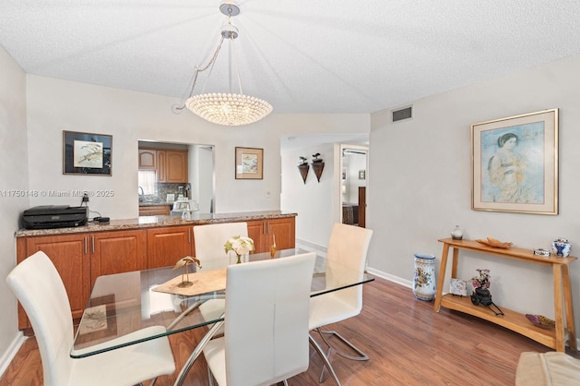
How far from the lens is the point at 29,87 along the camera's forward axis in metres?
2.63

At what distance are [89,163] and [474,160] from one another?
161 inches

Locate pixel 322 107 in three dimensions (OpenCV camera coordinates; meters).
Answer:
(0.44, -1.17, 3.78)

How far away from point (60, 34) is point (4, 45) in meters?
0.56

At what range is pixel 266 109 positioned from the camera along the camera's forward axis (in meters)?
2.03

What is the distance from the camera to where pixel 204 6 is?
166 centimetres

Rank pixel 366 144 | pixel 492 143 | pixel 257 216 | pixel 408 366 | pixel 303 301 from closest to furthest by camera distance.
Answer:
pixel 303 301, pixel 408 366, pixel 492 143, pixel 257 216, pixel 366 144

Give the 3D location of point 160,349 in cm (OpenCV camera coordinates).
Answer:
(-69, 84, 148)

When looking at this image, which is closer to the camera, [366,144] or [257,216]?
[257,216]

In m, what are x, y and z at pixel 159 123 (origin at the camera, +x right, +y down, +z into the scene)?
(-1.56, -0.84, 3.32)

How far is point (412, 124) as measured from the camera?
3549 mm

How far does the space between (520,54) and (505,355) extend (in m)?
2.43

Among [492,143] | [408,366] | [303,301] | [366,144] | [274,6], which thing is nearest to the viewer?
[303,301]

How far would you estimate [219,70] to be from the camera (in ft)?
8.42

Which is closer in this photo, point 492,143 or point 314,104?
point 492,143

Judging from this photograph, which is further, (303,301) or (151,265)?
(151,265)

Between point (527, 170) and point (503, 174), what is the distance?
20 centimetres

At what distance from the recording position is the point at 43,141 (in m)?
2.71

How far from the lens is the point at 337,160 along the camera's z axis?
5293 mm

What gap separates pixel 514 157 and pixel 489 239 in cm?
82

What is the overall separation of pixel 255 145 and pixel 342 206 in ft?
7.65

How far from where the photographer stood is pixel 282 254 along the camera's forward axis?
101 inches

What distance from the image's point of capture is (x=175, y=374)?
76.3 inches
